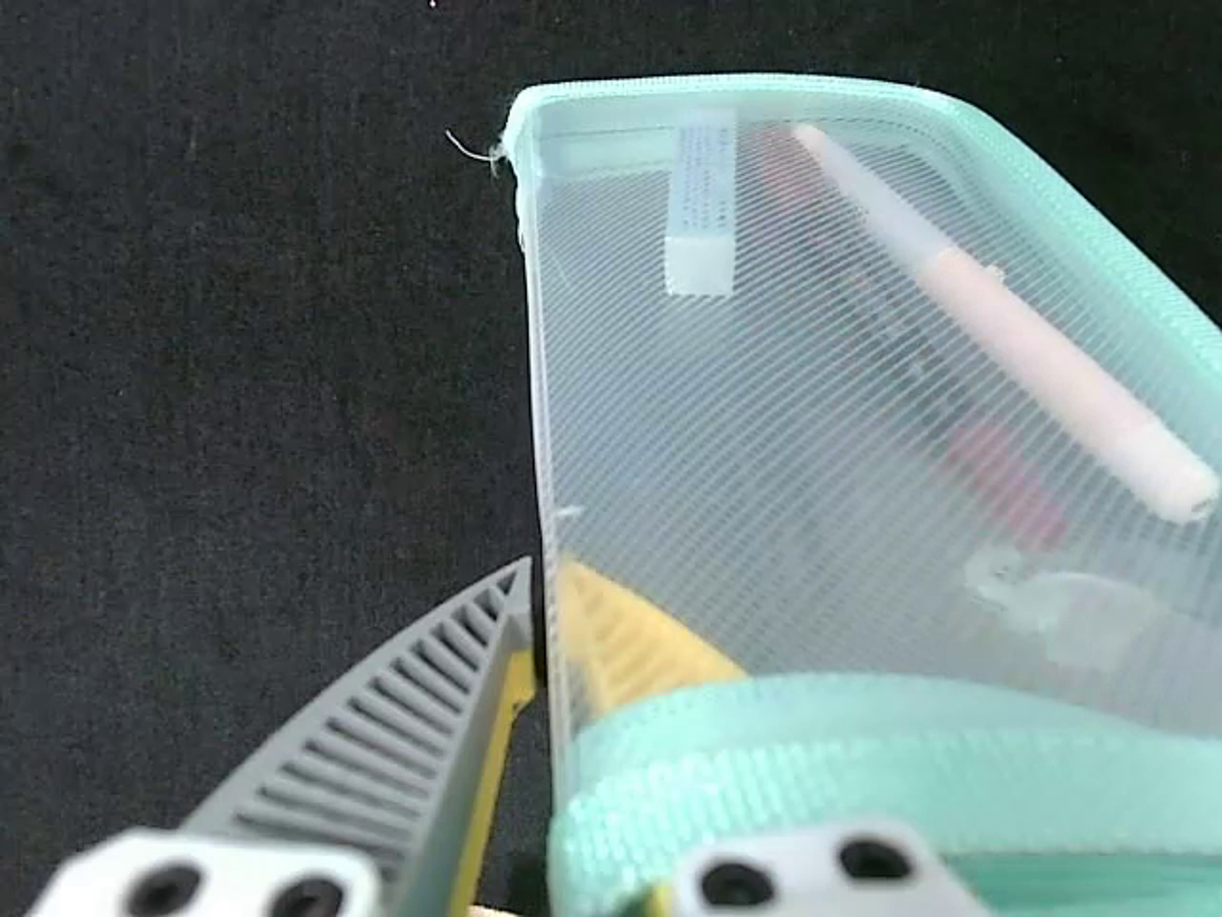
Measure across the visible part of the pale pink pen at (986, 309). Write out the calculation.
True size: about 13.4 cm
Opposite edges: (792, 129), (1207, 513)
Size in the image = sqrt((1207 - 792)^2 + (513 - 129)^2) = 565 px
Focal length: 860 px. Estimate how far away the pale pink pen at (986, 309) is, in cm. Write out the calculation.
Depth = focal length * true size / size in the image = 860 * 13.4 / 565 = 20.4 cm
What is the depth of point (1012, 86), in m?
0.25
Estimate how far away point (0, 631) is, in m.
0.27
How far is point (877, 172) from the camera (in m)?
0.23
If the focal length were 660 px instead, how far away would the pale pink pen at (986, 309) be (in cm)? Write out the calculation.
Depth = focal length * true size / size in the image = 660 * 13.4 / 565 = 15.7 cm
